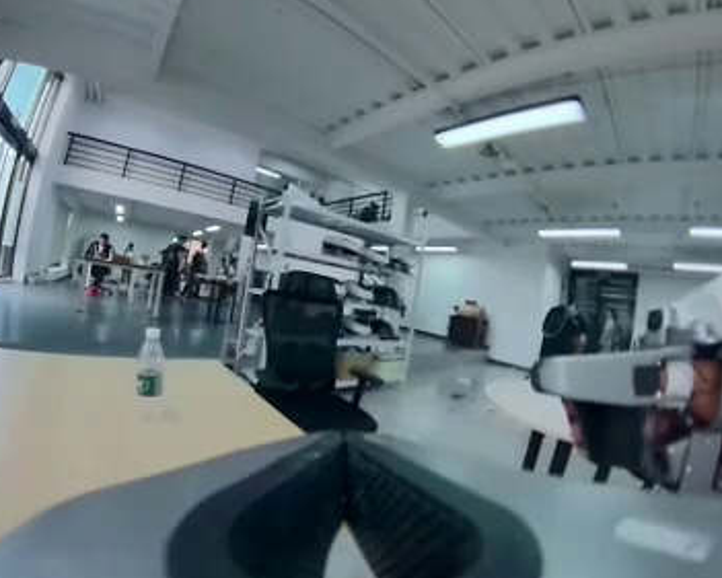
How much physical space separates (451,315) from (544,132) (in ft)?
12.718

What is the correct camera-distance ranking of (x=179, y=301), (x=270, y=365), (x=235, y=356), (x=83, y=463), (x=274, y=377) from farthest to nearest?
(x=179, y=301) → (x=235, y=356) → (x=270, y=365) → (x=274, y=377) → (x=83, y=463)

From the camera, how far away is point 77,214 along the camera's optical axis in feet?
13.347

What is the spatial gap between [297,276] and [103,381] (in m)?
1.065

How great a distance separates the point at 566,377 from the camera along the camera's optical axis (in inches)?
6.70

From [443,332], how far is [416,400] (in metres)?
2.811

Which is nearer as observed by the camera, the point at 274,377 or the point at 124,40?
the point at 274,377

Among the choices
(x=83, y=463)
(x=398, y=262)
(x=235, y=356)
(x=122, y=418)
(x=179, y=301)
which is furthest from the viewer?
(x=179, y=301)

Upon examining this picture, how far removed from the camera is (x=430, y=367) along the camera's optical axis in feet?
16.405

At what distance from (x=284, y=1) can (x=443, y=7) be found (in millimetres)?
924

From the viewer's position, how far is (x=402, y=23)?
5.164ft

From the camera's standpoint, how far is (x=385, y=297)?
3.408 metres

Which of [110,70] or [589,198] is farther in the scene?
[589,198]

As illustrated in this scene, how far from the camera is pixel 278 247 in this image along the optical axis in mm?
2460

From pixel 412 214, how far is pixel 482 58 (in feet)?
7.934

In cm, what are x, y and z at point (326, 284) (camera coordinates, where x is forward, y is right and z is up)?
(173.7, -19.7, 2.4)

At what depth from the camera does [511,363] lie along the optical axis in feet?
17.619

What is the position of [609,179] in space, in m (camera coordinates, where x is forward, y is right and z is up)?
(2.699, 2.600, 1.113)

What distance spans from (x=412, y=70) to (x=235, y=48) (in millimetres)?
1324

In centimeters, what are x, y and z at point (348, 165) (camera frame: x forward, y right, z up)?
(342.8, -12.9, 142.6)

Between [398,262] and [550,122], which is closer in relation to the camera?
[550,122]

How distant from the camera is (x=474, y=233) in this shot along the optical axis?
5101 mm

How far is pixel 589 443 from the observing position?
0.190 metres
